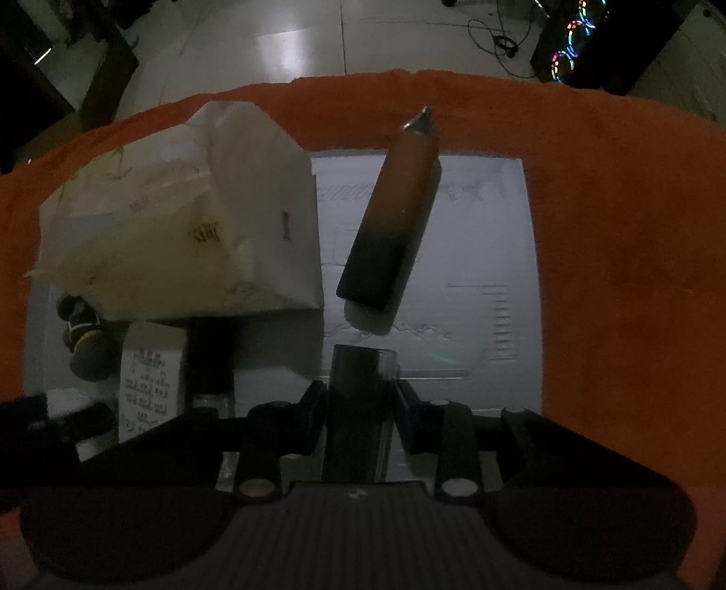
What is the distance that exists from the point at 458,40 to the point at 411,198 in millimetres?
1191

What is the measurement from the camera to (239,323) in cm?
17.4

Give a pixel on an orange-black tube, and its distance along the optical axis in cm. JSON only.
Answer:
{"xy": [393, 222], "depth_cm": 15.4}

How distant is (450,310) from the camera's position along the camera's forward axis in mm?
174

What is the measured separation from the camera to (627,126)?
216mm

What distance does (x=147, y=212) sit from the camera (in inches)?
3.94

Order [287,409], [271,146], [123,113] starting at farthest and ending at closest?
[123,113]
[271,146]
[287,409]

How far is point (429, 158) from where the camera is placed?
0.16 metres

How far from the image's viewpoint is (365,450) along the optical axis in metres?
0.12

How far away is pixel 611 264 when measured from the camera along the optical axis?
7.49 inches

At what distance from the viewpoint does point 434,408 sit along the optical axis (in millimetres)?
98

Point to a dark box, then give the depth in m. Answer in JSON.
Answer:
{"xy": [358, 389], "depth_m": 0.122}

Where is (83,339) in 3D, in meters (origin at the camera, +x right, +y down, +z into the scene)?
(-0.171, 0.024, 0.157)

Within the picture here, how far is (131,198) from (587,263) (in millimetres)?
248

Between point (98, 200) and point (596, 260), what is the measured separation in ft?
0.90

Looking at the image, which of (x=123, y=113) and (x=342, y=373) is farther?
(x=123, y=113)

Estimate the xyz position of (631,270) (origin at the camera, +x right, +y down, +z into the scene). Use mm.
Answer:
(190, -20, 188)

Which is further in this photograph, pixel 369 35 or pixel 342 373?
pixel 369 35

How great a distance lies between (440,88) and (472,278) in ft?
0.53
